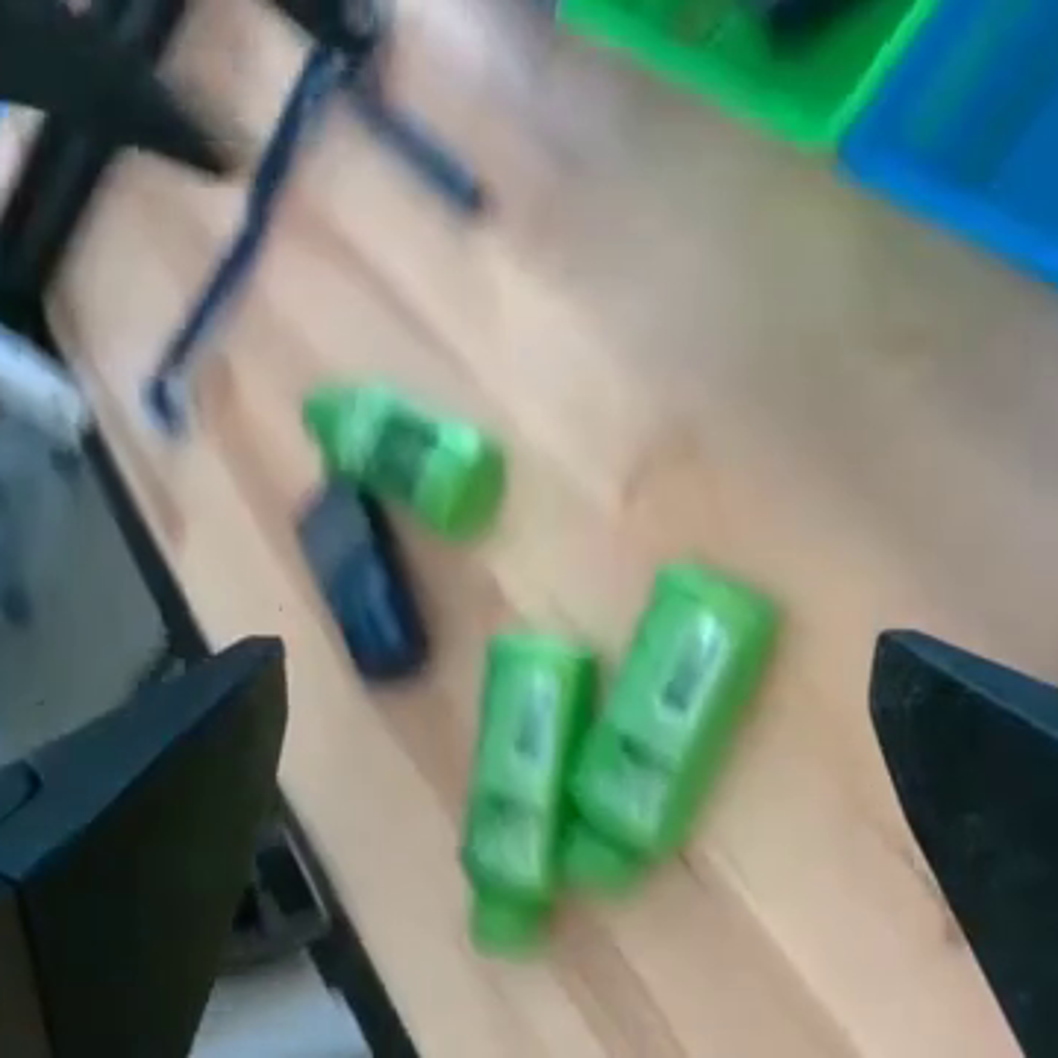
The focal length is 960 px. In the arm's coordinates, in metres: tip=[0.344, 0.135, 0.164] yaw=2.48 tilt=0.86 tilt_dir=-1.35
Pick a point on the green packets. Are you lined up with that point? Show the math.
Green packets: pixel (621, 721)
Going straight down, the gripper lands at: (1023, 676)
Error right in the picture ~ -0.099 m
Error up in the picture ~ -0.013 m
Picture right, in the arm's axes = (cos(yaw), sin(yaw)) = (cos(2.48), sin(2.48)) = (-0.789, 0.614)
Picture up, in the arm's axes = (-sin(yaw), cos(yaw)) = (-0.614, -0.789)
Move = error right * picture right + error up * picture up = -0.099 * (-0.789, 0.614) + (-0.013) * (-0.614, -0.789) = (0.086, -0.051) m
Goal = tip + move = (0.344, 0.135) + (0.086, -0.051) = (0.430, 0.084) m
Length of the move = sqrt(0.086**2 + (-0.051)**2) = 0.100 m
Lined up (within 0.02 m)? 0.100 >= 0.02, so no
